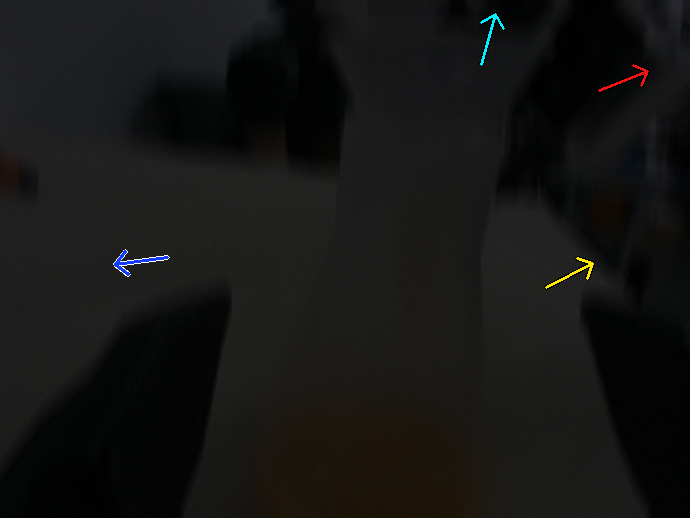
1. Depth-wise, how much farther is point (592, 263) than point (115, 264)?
133 mm
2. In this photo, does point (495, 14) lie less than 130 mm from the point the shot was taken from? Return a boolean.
false
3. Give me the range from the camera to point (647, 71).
149 mm
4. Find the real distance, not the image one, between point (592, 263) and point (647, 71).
376 mm
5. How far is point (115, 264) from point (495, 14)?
288 mm
